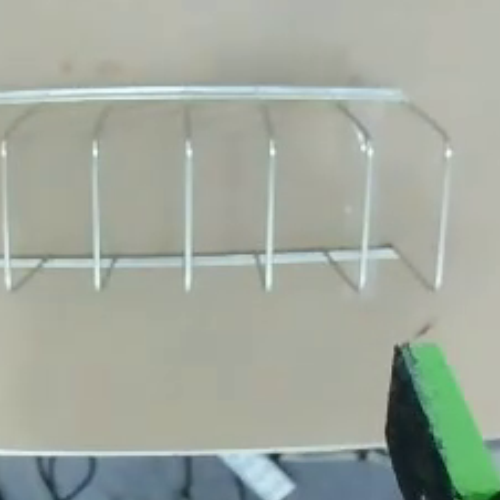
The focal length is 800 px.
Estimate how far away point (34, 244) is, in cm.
42.9
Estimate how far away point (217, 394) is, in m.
0.445
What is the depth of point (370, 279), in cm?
43.1
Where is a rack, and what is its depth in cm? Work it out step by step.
Location: (228, 122)
Opposite edges: (106, 287), (107, 88)
Size in the image = sqrt((107 - 106)^2 + (287 - 88)^2) = 199 px
Actual size: about 10.7 cm
Depth = focal length * actual size / size in the image = 800 * 10.7 / 199 = 43.0 cm
